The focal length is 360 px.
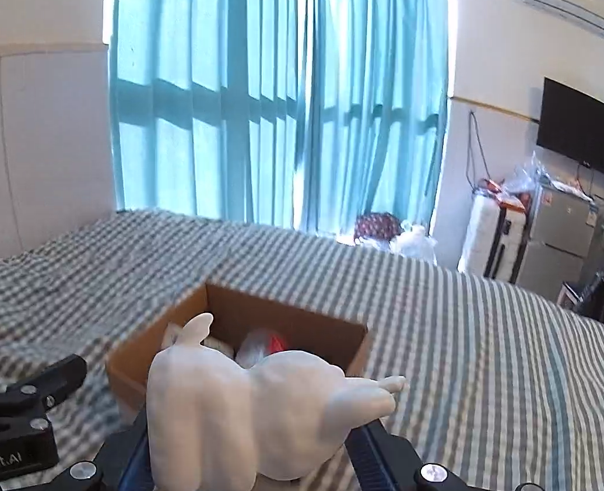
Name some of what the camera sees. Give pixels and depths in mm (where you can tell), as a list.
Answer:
- white figurine (253, 418): 82 mm
- cardboard box (353, 343)
- bed (492, 383): 418 mm

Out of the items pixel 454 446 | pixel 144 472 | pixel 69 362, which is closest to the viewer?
pixel 144 472

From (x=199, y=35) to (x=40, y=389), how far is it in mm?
1443

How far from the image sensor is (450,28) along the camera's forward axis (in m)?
1.87

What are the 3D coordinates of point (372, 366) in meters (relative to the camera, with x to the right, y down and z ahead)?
(0.100, 0.162, 0.466)

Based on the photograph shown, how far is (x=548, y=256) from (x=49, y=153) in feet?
7.17

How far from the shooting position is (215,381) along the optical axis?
82 millimetres

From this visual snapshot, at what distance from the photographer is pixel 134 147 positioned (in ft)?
3.53

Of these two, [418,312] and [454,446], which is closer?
[454,446]

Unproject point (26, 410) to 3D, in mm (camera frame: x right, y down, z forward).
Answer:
(-112, 63, 103)

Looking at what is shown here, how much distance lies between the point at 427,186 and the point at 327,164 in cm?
69.4

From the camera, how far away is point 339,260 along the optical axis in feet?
2.26

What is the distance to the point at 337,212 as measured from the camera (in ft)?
8.42

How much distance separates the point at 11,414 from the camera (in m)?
0.10

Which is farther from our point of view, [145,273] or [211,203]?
[211,203]

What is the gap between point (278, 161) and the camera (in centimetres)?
212.1

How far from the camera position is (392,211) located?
8.161 feet

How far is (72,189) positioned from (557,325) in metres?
1.13
